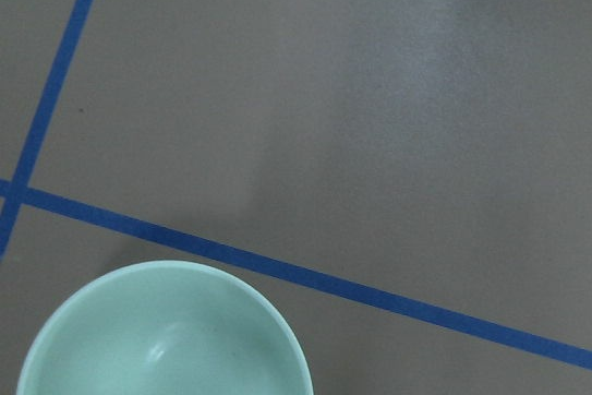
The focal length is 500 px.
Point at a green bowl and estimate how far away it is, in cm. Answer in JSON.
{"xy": [166, 387], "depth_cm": 27.0}
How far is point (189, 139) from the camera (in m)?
0.293
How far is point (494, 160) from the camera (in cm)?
29.1
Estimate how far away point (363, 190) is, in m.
0.290
